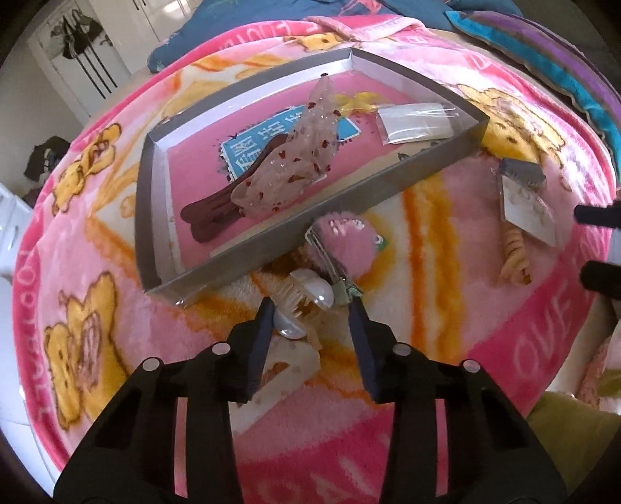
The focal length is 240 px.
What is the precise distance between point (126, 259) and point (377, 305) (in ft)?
0.75

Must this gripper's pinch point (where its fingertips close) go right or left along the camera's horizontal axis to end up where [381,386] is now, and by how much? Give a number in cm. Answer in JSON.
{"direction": "right", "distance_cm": 2.3}

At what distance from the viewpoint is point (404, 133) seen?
0.608ft

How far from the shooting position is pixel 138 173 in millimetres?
182

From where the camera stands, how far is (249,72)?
319 millimetres

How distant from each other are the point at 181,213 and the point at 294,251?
0.09m

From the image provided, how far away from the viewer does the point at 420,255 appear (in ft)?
0.48

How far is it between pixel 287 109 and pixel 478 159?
210 millimetres

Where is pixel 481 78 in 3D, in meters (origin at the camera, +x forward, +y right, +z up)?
(0.243, 0.285, 0.282)

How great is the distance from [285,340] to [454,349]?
0.10 meters

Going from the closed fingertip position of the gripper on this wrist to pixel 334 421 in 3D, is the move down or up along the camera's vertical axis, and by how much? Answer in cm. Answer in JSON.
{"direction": "down", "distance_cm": 6.5}

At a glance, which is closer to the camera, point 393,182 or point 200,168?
point 393,182

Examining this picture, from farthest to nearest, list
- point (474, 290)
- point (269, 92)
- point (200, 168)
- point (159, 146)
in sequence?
point (269, 92)
point (159, 146)
point (200, 168)
point (474, 290)

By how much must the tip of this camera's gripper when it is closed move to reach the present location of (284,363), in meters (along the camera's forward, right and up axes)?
(-0.024, -0.013, -0.022)

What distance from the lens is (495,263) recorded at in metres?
0.13

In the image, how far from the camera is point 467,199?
0.517ft

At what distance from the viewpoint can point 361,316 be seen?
10.0 cm

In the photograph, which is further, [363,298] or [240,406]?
[363,298]

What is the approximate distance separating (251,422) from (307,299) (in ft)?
0.24

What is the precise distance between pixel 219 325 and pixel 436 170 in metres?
0.20

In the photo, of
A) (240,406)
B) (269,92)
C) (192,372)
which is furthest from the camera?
(269,92)

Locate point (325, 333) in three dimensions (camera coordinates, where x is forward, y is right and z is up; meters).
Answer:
(0.135, 0.009, -0.051)

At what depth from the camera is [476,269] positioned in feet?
0.44

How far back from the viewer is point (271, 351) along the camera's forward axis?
0.360 ft

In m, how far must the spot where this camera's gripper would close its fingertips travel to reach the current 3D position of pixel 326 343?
0.02

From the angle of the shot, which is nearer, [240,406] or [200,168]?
[240,406]

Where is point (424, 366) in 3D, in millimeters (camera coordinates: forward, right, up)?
(66, 38, -40)
